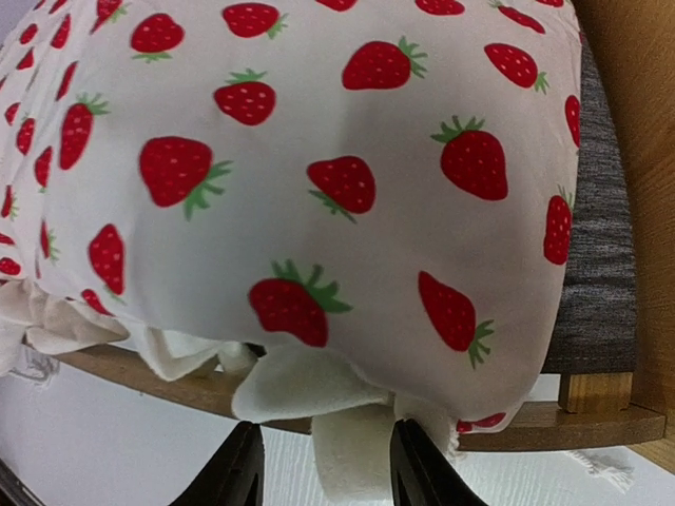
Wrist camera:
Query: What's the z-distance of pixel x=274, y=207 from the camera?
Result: 86 millimetres from the camera.
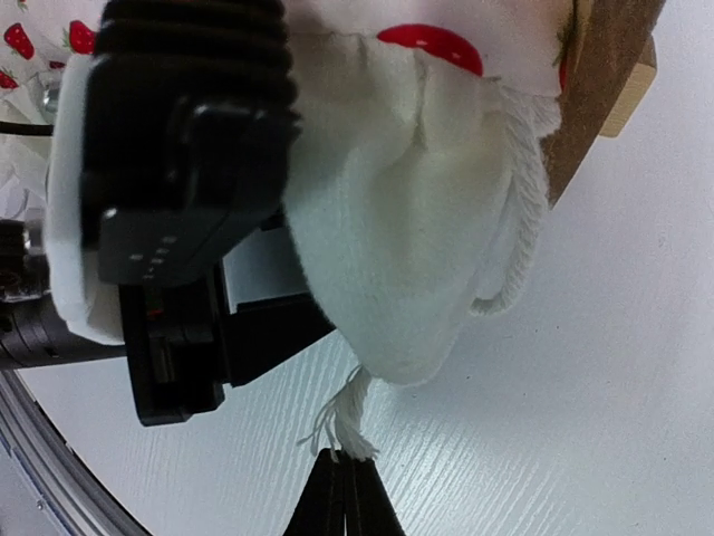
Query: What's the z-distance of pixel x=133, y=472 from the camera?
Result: 219 millimetres from the camera.
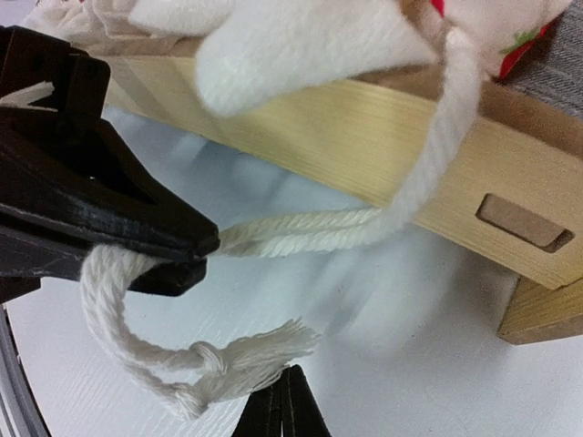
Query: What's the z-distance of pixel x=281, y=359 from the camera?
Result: 88 millimetres from the camera.
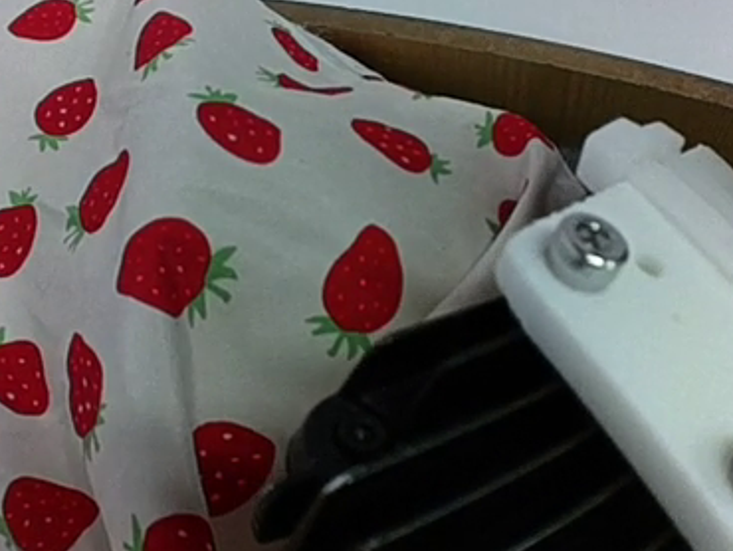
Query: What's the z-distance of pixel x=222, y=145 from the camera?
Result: 120 millimetres from the camera.
